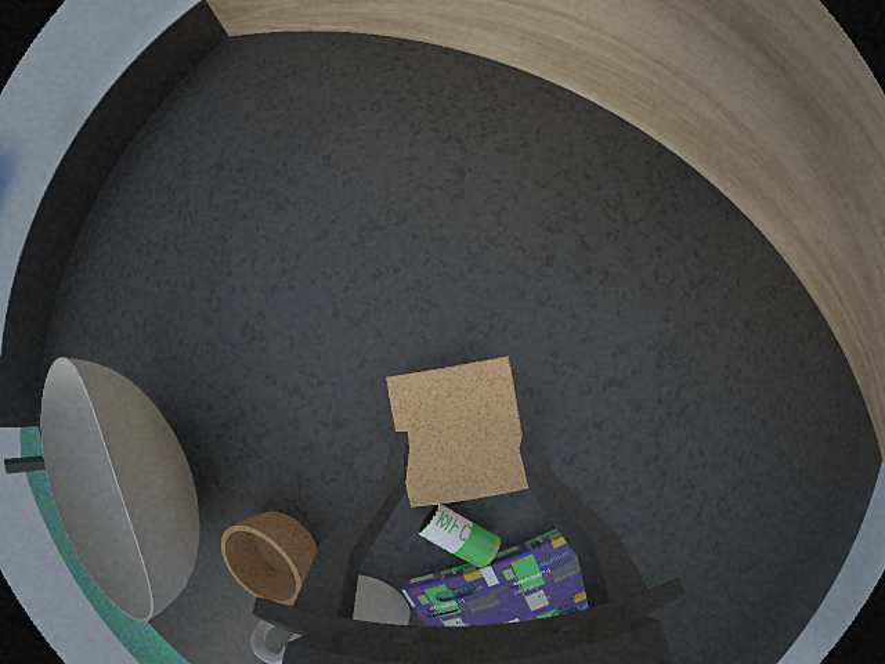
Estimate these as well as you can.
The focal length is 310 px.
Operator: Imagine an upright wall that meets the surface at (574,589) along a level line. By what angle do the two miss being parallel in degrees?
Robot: 90
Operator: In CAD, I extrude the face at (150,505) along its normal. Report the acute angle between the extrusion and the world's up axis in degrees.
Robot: 86
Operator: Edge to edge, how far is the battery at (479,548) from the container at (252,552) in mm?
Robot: 87
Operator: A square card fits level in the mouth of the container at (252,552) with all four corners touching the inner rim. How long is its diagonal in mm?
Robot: 64
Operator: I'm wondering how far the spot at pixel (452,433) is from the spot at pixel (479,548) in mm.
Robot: 90
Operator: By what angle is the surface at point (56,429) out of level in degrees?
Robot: 87
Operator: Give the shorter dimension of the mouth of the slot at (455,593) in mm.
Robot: 12
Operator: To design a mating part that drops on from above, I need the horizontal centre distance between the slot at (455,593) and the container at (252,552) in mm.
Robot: 142
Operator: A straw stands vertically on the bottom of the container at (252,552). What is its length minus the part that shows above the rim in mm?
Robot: 37
